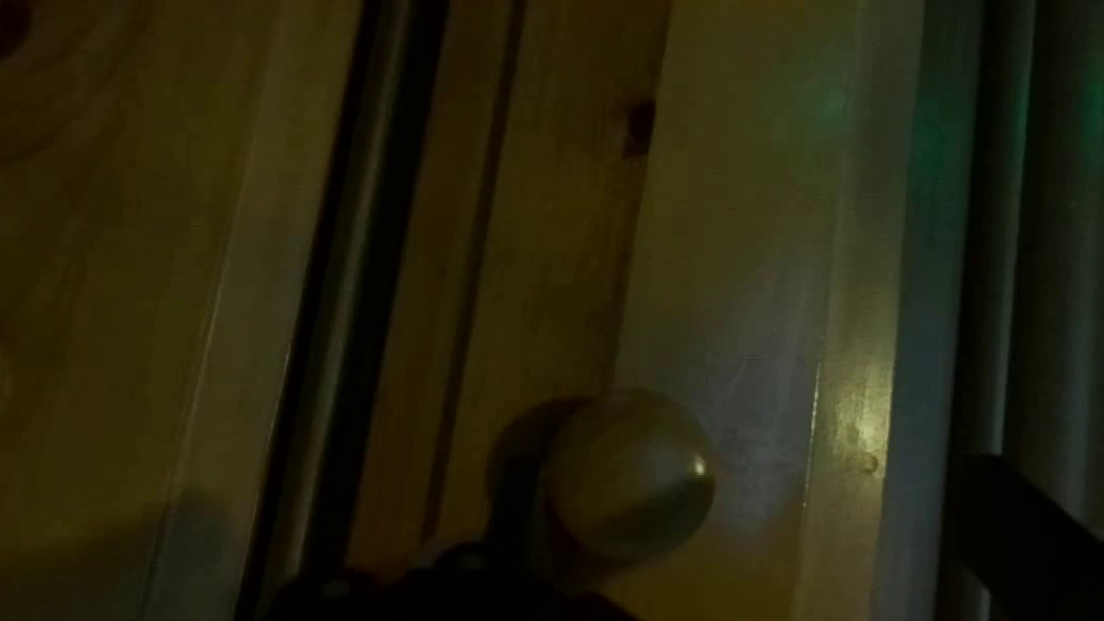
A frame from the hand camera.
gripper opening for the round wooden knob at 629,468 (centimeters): 4.5
